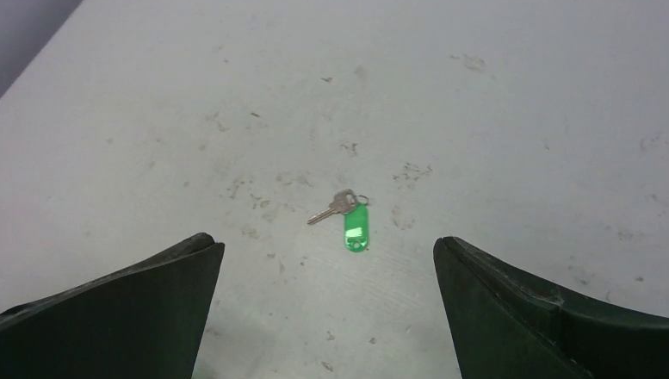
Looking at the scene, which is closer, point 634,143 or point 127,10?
point 634,143

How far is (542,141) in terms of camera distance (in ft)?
1.158

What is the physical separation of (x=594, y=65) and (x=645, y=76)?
4.4cm

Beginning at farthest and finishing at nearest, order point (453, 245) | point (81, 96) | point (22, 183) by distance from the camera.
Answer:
point (81, 96) → point (22, 183) → point (453, 245)

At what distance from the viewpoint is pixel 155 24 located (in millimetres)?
523

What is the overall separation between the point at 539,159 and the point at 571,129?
0.044 meters

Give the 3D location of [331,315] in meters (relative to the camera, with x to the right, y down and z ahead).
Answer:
(-0.002, 0.113, 0.332)

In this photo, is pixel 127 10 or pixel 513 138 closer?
pixel 513 138

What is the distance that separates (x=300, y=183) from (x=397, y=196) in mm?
100

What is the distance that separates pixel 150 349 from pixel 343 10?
1.496 ft

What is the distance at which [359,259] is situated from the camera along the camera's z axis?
34.6cm

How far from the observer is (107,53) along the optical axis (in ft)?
1.712

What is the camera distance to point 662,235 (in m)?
0.303

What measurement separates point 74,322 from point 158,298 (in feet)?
0.106

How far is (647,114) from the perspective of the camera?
34.3cm

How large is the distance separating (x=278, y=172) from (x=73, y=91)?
33.9 cm

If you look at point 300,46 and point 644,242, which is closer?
point 644,242

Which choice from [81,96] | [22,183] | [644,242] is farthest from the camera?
[81,96]

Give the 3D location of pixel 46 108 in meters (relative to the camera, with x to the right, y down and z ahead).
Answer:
(-0.394, -0.110, 0.506)

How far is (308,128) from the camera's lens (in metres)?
0.410

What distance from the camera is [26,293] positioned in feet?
1.330

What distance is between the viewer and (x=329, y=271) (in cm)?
34.7

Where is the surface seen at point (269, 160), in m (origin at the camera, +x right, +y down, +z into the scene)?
(-0.070, -0.031, 0.405)
